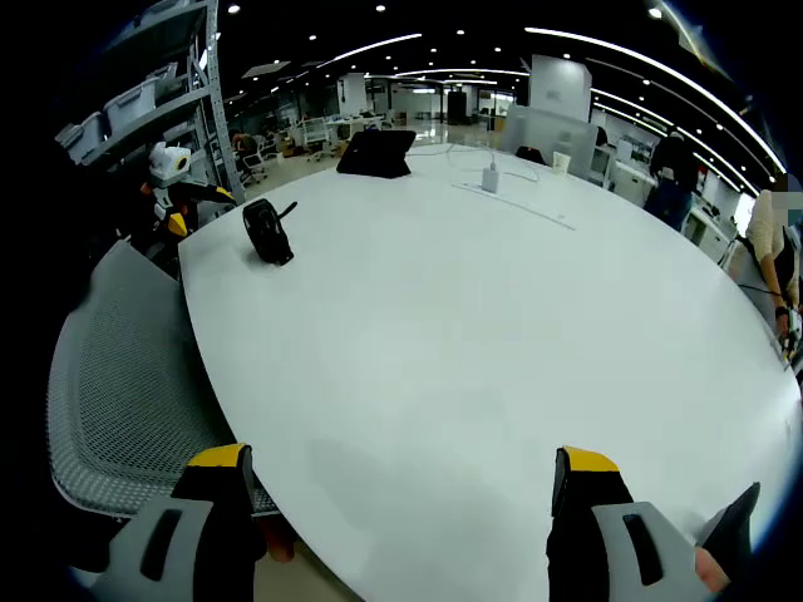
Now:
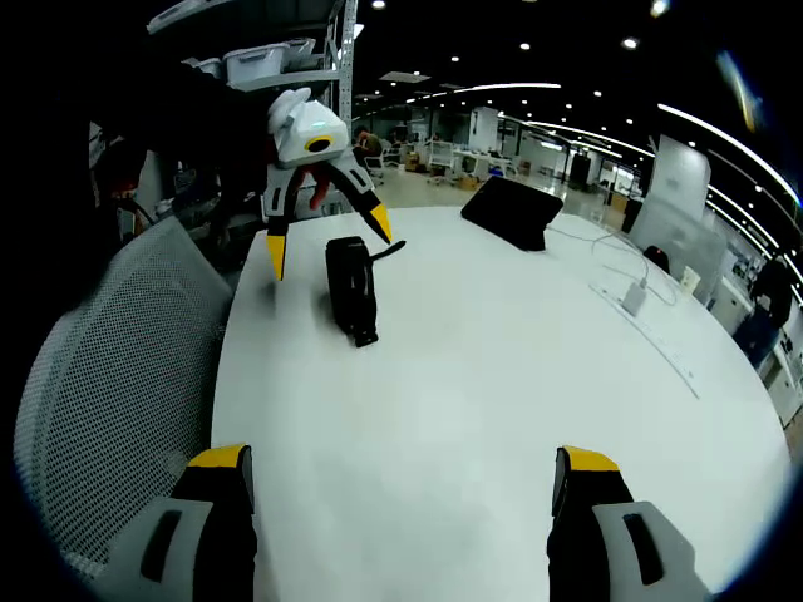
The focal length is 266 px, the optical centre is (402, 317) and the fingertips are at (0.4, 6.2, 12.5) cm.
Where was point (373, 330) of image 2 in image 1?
[289, 253]
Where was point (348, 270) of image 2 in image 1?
[263, 219]
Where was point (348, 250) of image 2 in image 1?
[259, 207]
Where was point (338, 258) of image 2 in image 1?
[254, 215]
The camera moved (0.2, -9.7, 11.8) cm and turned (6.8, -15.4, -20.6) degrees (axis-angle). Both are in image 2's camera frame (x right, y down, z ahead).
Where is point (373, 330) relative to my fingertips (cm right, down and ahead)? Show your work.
Same point in image 1: (289, 253)
Lens distortion: too large to triangulate
Depth by eye ≈ 27.2 cm
Right of the camera = (x − centre x) × depth ÷ focal length = (373 − 402) × 27.2 ÷ 266 = -3.0 cm
Down from the camera = (y − centre y) × depth ÷ focal length = (330 − 317) × 27.2 ÷ 266 = 1.3 cm
From the fingertips = (right, down, depth) − fingertips = (-3.0, 1.3, 27.2) − (0.4, 6.2, 12.5) = (-3.4, -4.9, 14.7) cm
Would the fingertips close on that exact spot? no
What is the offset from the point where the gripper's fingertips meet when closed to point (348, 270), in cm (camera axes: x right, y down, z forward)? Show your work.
Same point in image 1: (263, 219)
Lens distortion: too large to triangulate
Depth by eye ≈ 25.6 cm
Right of the camera ≈ -5.4 cm
Down from the camera ≈ -4.6 cm
From the fingertips = (right, down, depth) − fingertips = (-5.4, -4.6, 25.6) − (0.4, 6.2, 12.5) = (-5.8, -10.8, 13.1) cm
Would the fingertips close on that exact spot? no
